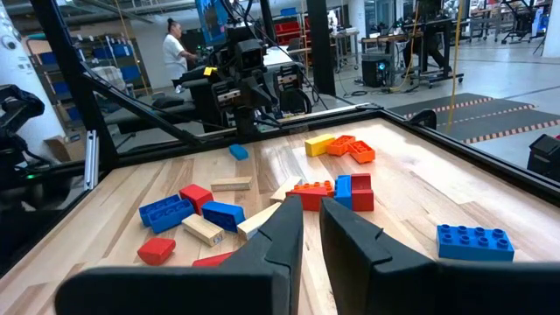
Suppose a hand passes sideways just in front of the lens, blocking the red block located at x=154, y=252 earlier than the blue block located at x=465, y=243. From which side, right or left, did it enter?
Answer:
left
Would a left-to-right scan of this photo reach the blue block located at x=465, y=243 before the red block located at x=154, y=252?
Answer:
no
